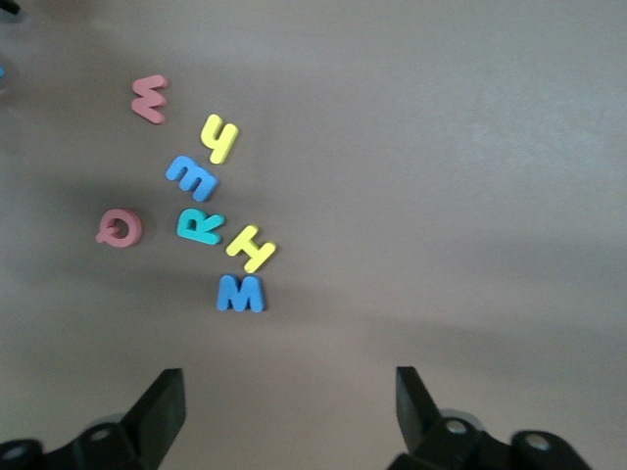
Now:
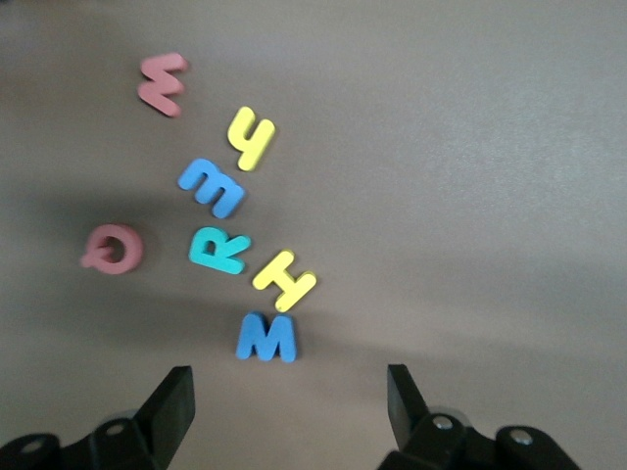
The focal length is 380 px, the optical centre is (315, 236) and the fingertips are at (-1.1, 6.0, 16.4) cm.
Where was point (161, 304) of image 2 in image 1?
[157, 269]
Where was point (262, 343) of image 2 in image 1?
[235, 297]
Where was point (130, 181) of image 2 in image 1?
[129, 175]
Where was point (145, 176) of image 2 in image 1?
[140, 171]
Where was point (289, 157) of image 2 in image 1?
[250, 152]
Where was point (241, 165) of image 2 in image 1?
[212, 160]
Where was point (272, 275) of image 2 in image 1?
[241, 244]
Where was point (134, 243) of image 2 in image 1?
[135, 223]
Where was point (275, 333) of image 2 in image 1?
[245, 289]
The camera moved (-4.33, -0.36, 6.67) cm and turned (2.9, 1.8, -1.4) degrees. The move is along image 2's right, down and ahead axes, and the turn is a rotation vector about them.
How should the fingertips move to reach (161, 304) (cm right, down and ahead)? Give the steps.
In image 1: (157, 269)
Lens distortion: small
With the camera's turn undone = (157, 269) rotated by (-2.9, -1.8, 1.4) degrees = (141, 285)
Shift in x = 141 - 161 = -20 px
Pixels from centre = 141 - 315 = -174 px
Depth = (focal length * move right - pixels from centre * move ahead) / shift = (380 * (-4.33) - (-174) * 6.67) / (-20) = (-1645.4 - (-1160.58)) / (-20) = -484.82 / (-20) = 24.2 cm
Right of the camera = (x - centre x) * depth / focal length = (161 - 315) * 24.2 / 380 = -9.8 cm
Down from the camera = (y - centre y) * depth / focal length = (304 - 236) * 24.2 / 380 = 4.3 cm
Offset = (right, down, depth) - fingertips = (-9.8, 4.3, 24.2) - (-1.1, 6.0, 16.4) = (-8.7, -1.7, 7.8) cm
Would the fingertips close on that exact spot? no
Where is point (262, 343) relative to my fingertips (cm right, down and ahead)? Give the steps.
In image 1: (235, 297)
Lens distortion: small
With the camera's turn undone = (235, 297) rotated by (-2.9, -1.8, 1.4) degrees = (220, 315)
Shift in x = 220 - 262 = -42 px
Pixels from centre = 220 - 315 = -95 px
Depth = (focal length * move right - pixels from centre * move ahead) / shift = (380 * (-4.33) - (-95) * 6.67) / (-42) = (-1645.4 - (-633.65)) / (-42) = -1011.75 / (-42) = 24.1 cm
Right of the camera = (x - centre x) * depth / focal length = (262 - 315) * 24.1 / 380 = -3.4 cm
Down from the camera = (y - centre y) * depth / focal length = (343 - 236) * 24.1 / 380 = 6.8 cm
Offset = (right, down, depth) - fingertips = (-3.4, 6.8, 24.1) - (-1.1, 6.0, 16.4) = (-2.3, 0.8, 7.7) cm
Would the fingertips close on that exact spot? no
